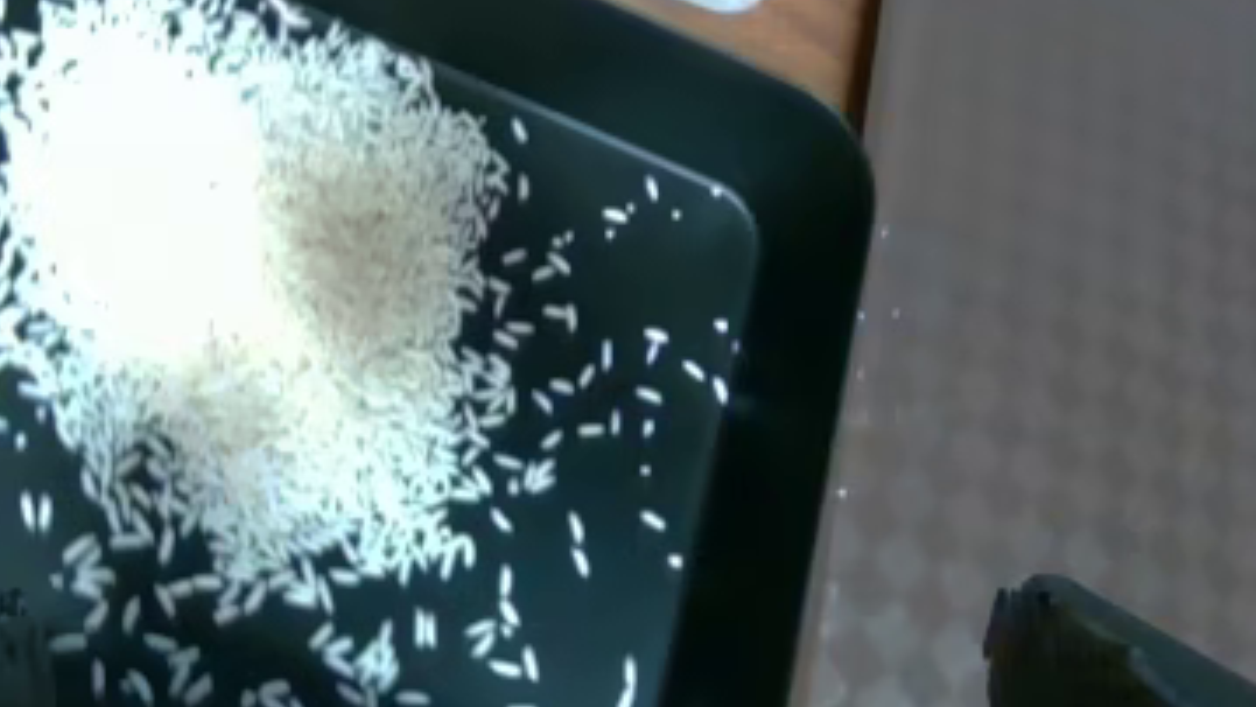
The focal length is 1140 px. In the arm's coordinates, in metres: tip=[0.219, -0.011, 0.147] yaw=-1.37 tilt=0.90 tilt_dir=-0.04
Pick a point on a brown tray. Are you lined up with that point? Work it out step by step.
Brown tray: pixel (1229, 397)
Where the gripper would land if it went straight down: (279, 693)
Gap right in the picture ≈ 0.269 m
Gap up in the picture ≈ 0.086 m
Picture right, in the arm's axes = (cos(yaw), sin(yaw)) = (cos(-1.37), sin(-1.37)) = (0.199, -0.980)
Picture up, in the arm's axes = (-sin(yaw), cos(yaw)) = (0.980, 0.199)
Move = gap right · picture right + gap up · picture up = 0.269 · (0.199, -0.980) + 0.086 · (0.980, 0.199) = (0.138, -0.247) m
Goal = tip + move = (0.219, -0.011) + (0.138, -0.247) = (0.357, -0.258) m
Distance to move = √(0.138² + (-0.247)²) = 0.283 m
Lined up (within 0.02 m)? 0.283 ≥ 0.02, so no
